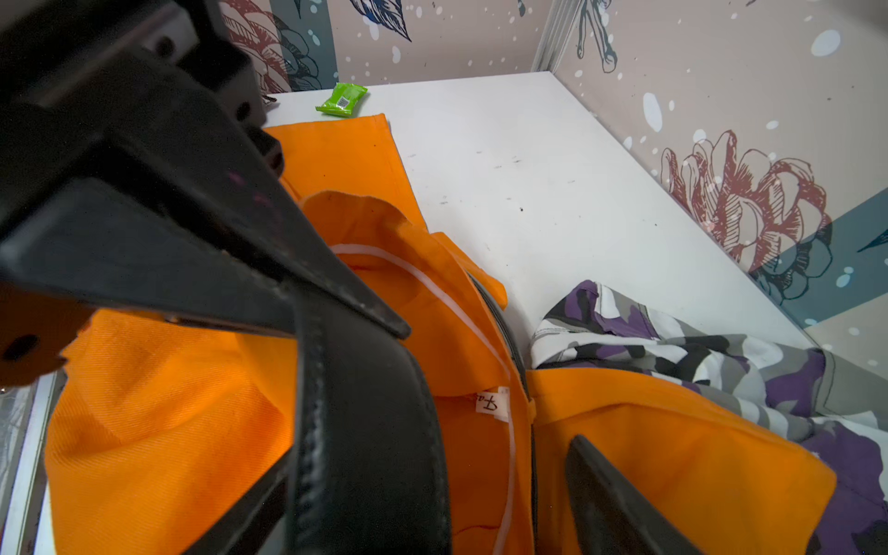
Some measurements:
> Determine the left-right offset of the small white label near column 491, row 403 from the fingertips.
right: 3.9 cm
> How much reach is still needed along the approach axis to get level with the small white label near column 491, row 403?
11.8 cm
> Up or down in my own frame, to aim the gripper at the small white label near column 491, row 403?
down
